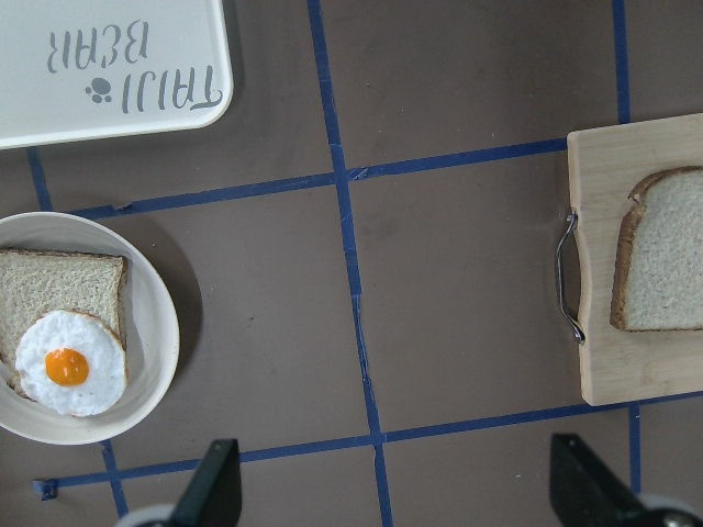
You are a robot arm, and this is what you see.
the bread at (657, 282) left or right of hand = right
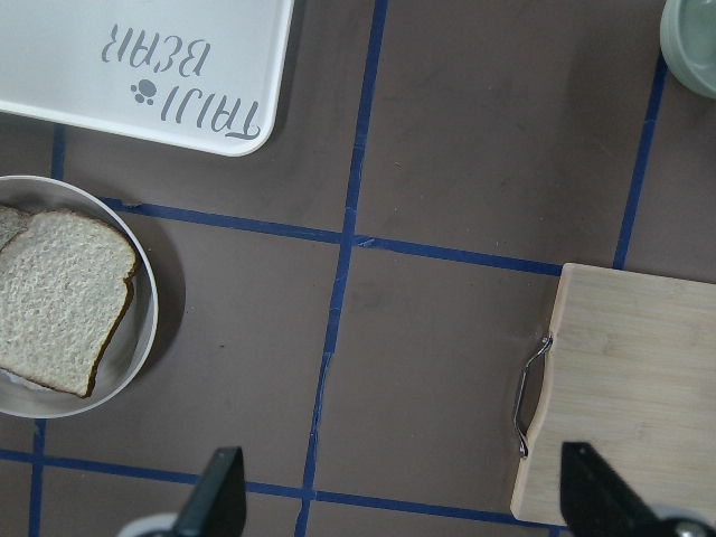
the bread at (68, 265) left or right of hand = left
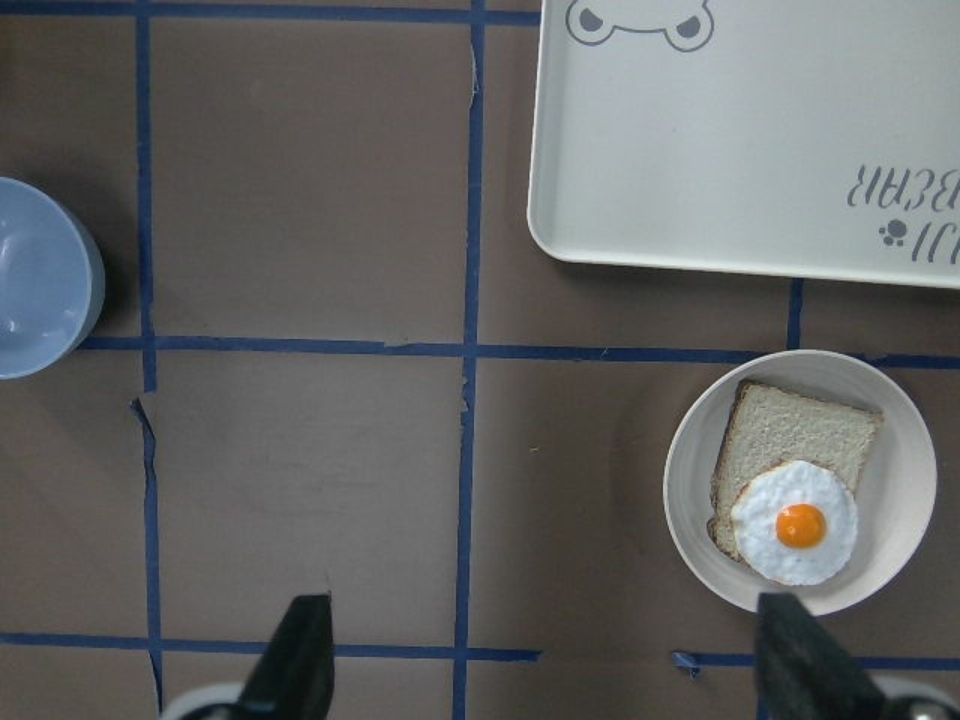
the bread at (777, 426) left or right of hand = right
